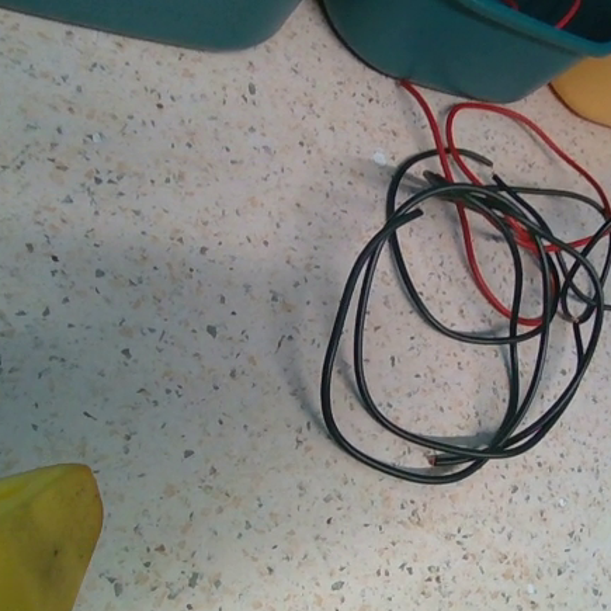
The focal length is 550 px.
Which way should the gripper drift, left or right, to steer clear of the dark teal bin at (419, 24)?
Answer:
left
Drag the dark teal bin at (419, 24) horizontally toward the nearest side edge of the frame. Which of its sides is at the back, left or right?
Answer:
left
